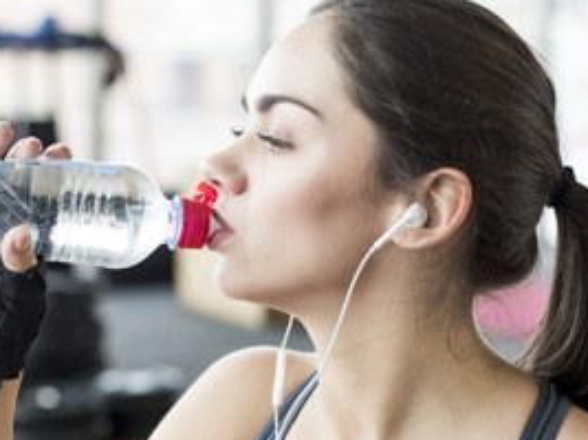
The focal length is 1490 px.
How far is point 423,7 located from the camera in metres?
1.15

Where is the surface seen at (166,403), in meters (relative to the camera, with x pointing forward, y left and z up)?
(3.97, 0.34, -0.49)

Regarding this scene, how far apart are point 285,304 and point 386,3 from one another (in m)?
0.24

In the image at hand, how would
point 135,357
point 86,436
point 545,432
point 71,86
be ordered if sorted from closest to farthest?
point 545,432 < point 86,436 < point 135,357 < point 71,86

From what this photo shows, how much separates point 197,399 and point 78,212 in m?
0.19

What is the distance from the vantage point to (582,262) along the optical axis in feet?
3.96

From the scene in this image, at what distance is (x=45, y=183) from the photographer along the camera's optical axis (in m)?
1.21

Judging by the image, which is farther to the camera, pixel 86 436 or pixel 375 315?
pixel 86 436

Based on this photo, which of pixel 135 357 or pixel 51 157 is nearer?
pixel 51 157

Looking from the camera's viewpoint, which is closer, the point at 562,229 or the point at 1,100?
the point at 562,229

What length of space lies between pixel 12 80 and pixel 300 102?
6680 mm

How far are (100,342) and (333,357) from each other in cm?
277

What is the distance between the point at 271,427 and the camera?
4.09 feet

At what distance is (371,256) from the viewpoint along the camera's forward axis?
45.3 inches

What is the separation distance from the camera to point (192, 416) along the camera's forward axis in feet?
4.14

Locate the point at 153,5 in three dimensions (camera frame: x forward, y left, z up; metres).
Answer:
(7.34, 0.69, 1.06)

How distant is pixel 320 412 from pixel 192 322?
16.9 feet

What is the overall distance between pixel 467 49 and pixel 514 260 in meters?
0.19

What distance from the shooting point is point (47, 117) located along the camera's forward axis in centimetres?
401

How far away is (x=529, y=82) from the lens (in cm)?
116

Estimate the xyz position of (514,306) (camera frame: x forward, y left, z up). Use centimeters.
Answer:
(143, -21, -8)

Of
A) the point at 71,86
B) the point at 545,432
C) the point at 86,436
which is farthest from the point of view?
the point at 71,86

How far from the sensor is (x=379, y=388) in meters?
1.19
